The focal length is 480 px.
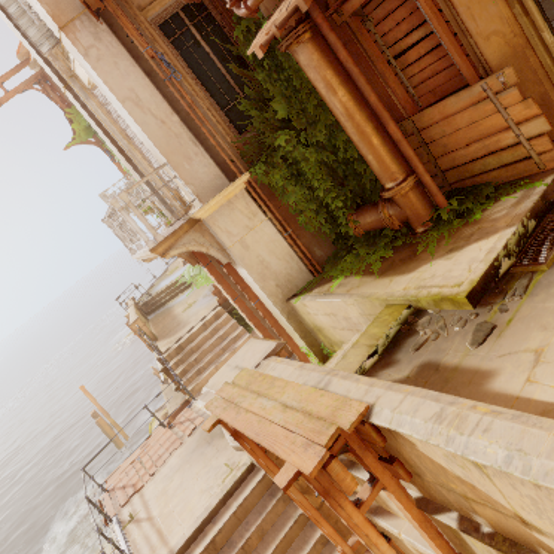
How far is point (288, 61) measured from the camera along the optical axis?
7.87 meters

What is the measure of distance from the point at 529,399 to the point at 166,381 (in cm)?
1609

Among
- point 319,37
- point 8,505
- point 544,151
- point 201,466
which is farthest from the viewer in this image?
point 8,505

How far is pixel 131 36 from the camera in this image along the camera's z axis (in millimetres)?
8047

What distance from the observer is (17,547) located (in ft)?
117

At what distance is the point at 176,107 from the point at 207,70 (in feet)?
3.46

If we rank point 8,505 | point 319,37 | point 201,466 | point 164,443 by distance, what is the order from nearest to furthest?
point 319,37 → point 201,466 → point 164,443 → point 8,505

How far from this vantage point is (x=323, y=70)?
22.7 ft

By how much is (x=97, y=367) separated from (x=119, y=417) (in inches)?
1206

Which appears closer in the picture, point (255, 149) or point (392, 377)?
point (392, 377)

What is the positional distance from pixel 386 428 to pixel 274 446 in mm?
914

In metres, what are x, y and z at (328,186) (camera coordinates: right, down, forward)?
(0.95, -1.67, 8.60)

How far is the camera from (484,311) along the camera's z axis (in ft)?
17.5

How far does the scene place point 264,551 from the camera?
8.94 meters

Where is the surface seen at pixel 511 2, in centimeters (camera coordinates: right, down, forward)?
(289, -339, 555)

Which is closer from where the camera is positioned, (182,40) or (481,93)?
(481,93)

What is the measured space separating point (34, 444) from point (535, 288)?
64.5 m

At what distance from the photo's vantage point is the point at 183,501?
1074cm

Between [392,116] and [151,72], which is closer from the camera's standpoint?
[392,116]

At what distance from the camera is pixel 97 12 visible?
791cm

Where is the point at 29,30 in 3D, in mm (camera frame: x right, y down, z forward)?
(-5231, -5230, 9928)

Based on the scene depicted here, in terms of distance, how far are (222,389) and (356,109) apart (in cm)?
456

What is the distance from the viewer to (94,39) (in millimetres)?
8181
